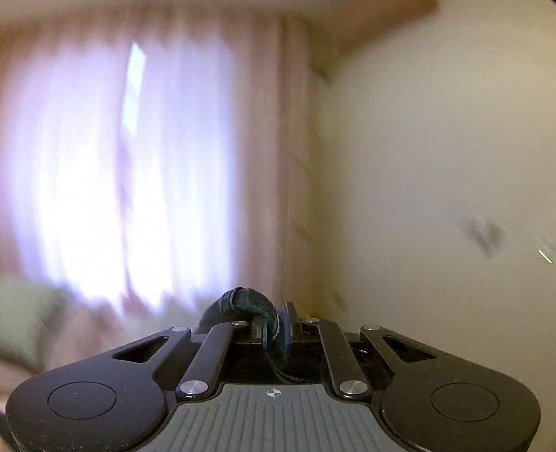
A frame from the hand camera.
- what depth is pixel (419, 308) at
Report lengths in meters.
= 1.159
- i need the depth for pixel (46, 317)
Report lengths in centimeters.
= 61.4
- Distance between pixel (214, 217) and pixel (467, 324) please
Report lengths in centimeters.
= 146.0
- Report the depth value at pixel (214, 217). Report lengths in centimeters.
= 157.6
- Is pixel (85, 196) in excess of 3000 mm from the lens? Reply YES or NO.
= NO
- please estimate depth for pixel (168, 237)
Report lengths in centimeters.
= 150.3
